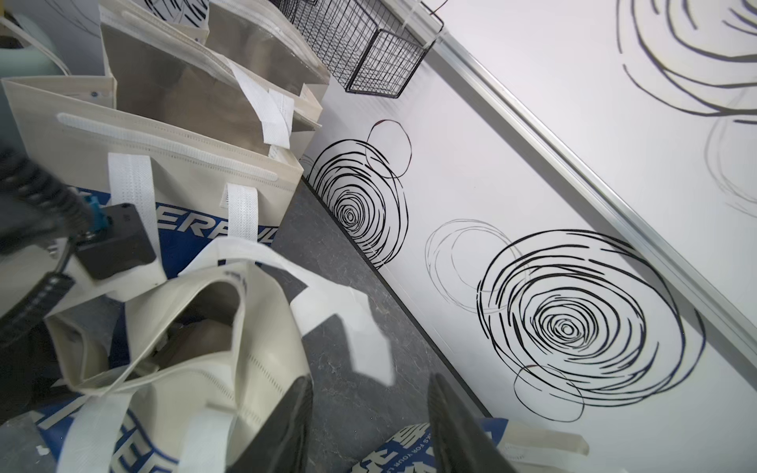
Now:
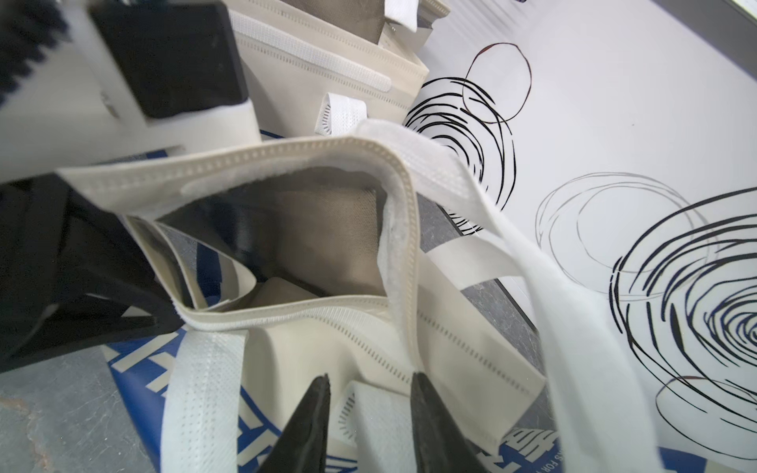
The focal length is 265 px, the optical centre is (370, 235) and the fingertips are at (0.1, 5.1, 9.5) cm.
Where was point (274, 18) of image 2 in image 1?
[181, 139]
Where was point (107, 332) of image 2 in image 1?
[39, 401]
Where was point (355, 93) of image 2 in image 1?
[250, 182]
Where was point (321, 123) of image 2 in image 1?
[224, 202]
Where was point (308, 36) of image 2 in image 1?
[210, 149]
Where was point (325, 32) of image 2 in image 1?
[223, 147]
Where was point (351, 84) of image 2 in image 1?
[246, 176]
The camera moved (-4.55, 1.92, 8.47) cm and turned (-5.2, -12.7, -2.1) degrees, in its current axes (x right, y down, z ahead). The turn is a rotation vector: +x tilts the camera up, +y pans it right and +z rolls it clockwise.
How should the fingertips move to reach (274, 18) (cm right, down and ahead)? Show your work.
Same point in image 1: (181, 139)
Lens distortion: small
With the camera's turn undone = (181, 139) rotated by (5.2, 12.7, 2.1) degrees = (257, 119)
Disparity in y = 119 - 18 = 101 px
Pixels from centre = 119 - 235 = -116 px
Depth = (focal length * move down - pixels from centre * move ahead) / disparity = (265 * 1.92 - (-116) * 8.47) / 101 = (508.8 - (-982.52)) / 101 = 1491.32 / 101 = 14.8 cm
Right of the camera ~ -5.4 cm
Down from the camera ~ -11.3 cm
Offset = (right, down, depth) - fingertips = (-5.4, -11.3, 14.8) - (0.1, 5.1, 9.5) = (-5.5, -16.4, 5.3) cm
Is that point where the fingertips would close? no
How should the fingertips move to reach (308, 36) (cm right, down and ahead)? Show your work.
Same point in image 1: (210, 149)
Lens distortion: small
With the camera's turn undone = (210, 149) rotated by (5.2, 12.7, 2.1) degrees = (281, 127)
Disparity in y = 127 - 36 = 91 px
Pixels from centre = 127 - 235 = -108 px
Depth = (focal length * move down - pixels from centre * move ahead) / disparity = (265 * 1.92 - (-108) * 8.47) / 91 = (508.8 - (-914.76)) / 91 = 1423.56 / 91 = 15.6 cm
Right of the camera ~ -3.6 cm
Down from the camera ~ -11.0 cm
Offset = (right, down, depth) - fingertips = (-3.6, -11.0, 15.6) - (0.1, 5.1, 9.5) = (-3.7, -16.1, 6.1) cm
Is that point where the fingertips would close? no
